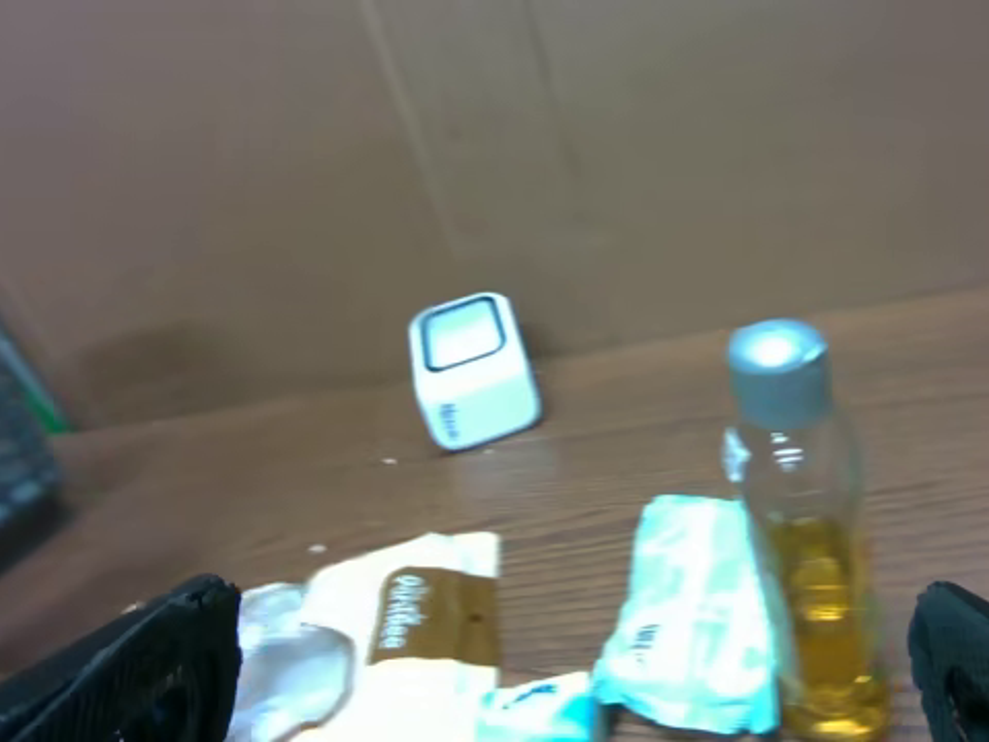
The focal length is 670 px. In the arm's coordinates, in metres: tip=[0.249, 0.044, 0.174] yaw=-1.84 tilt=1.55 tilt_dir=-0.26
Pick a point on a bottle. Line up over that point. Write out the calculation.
Bottle: at (794, 536)
Spot straight below the gripper: below the image
Offset right in the image ≈ 0.045 m
Offset up in the image ≈ 0.101 m
Image right, in the arm's axes = (cos(yaw), sin(yaw)) = (cos(-1.84), sin(-1.84)) = (-0.266, -0.964)
Image up, in the arm's axes = (-sin(yaw), cos(yaw)) = (0.964, -0.266)
Move = offset right × image right + offset up × image up = 0.045 × (-0.266, -0.964) + 0.101 × (0.964, -0.266) = (0.085, -0.070) m
Target = tip + move = (0.249, 0.044) + (0.085, -0.070) = (0.334, -0.026) m
Distance to move = √(0.085² + (-0.070)²) = 0.110 m
Lined up already (within 0.02 m)? 0.110 ≥ 0.02, so no
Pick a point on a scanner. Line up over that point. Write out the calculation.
Scanner: at (472, 372)
Spot straight below the gripper: below the image
Offset right in the image ≈ -0.137 m
Offset up in the image ≈ 0.406 m
Image right, in the arm's axes = (cos(yaw), sin(yaw)) = (cos(-1.84), sin(-1.84)) = (-0.266, -0.964)
Image up, in the arm's axes = (-sin(yaw), cos(yaw)) = (0.964, -0.266)
Move = offset right × image right + offset up × image up = -0.137 × (-0.266, -0.964) + 0.406 × (0.964, -0.266) = (0.428, 0.024) m
Target = tip + move = (0.249, 0.044) + (0.428, 0.024) = (0.677, 0.068) m
Distance to move = √(0.428² + 0.024²) = 0.429 m
Lined up already (within 0.02 m)? 0.429 ≥ 0.02, so no
